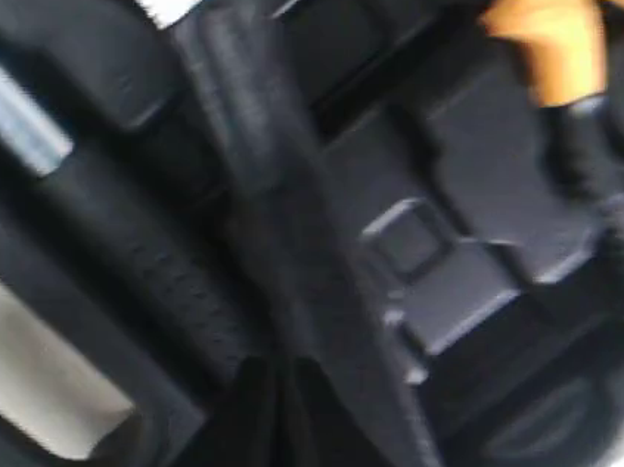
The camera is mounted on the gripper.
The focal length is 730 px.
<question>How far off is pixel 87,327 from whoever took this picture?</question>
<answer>5.9 inches</answer>
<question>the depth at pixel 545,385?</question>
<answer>7.9 inches</answer>
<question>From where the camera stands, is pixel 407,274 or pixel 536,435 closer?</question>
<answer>pixel 407,274</answer>
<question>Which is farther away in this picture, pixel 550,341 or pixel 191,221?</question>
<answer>pixel 550,341</answer>
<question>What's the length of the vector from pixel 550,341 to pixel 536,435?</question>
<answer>1.0 inches</answer>
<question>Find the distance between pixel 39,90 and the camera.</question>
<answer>5.4 inches</answer>
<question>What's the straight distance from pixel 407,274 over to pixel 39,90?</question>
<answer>3.5 inches</answer>
